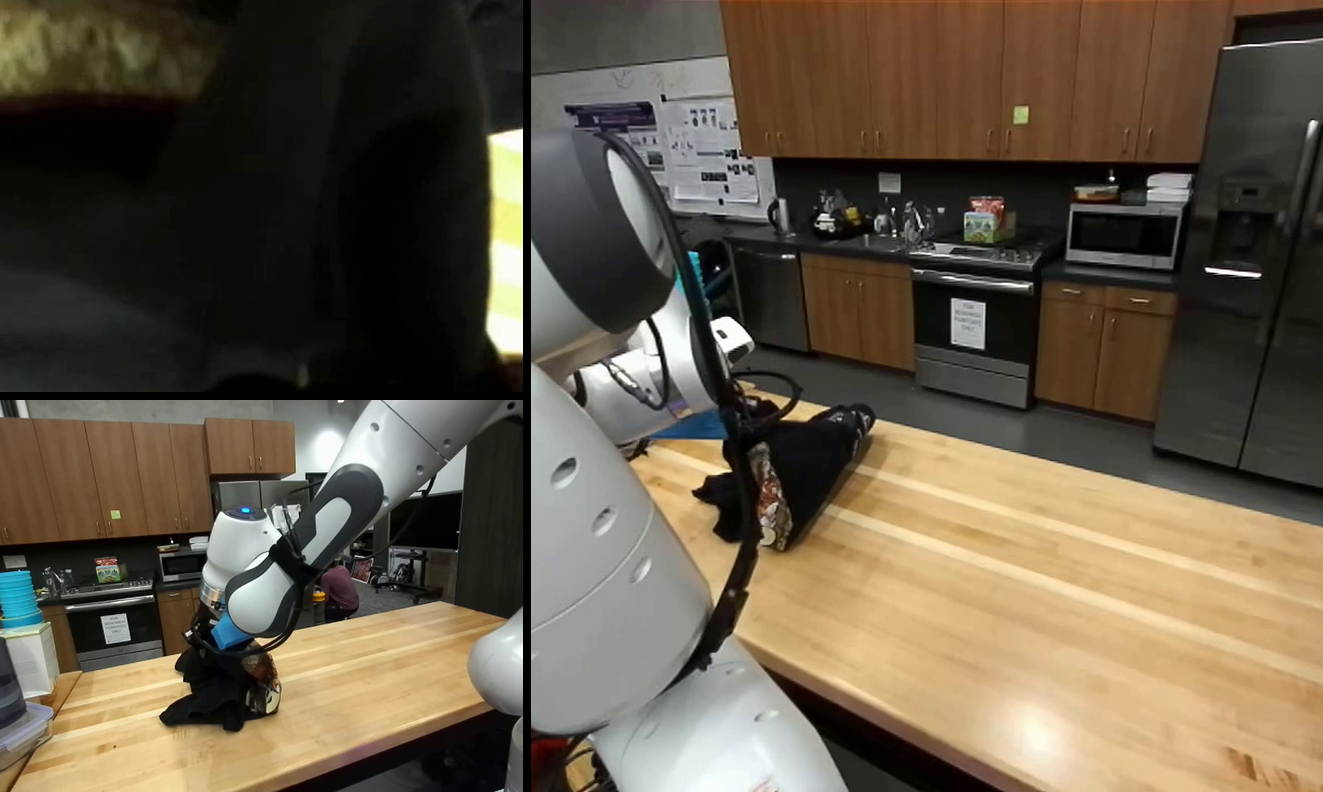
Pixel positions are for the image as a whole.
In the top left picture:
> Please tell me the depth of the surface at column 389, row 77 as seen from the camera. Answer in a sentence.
The depth of the surface at column 389, row 77 is 13.1 cm.
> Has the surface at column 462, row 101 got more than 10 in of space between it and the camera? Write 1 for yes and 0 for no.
0
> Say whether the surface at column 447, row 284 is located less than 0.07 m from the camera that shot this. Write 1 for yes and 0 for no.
0
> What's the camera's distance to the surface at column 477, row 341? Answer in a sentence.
In this image, the depth of the surface at column 477, row 341 is roughly 13.2 cm.
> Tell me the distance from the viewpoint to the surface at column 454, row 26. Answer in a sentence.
The surface at column 454, row 26 sits 12.8 cm from the camera.
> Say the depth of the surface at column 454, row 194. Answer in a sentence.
The estimated depth of the surface at column 454, row 194 from the camera is 12.8 cm.
